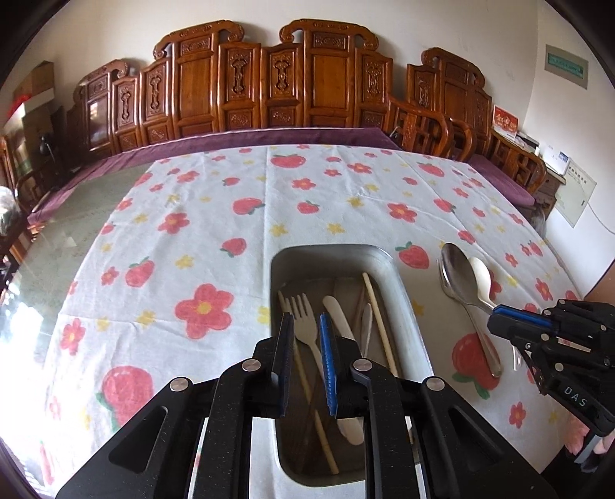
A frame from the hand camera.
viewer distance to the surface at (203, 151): 33 in
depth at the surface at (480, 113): 40 in
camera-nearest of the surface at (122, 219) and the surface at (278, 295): the surface at (278, 295)
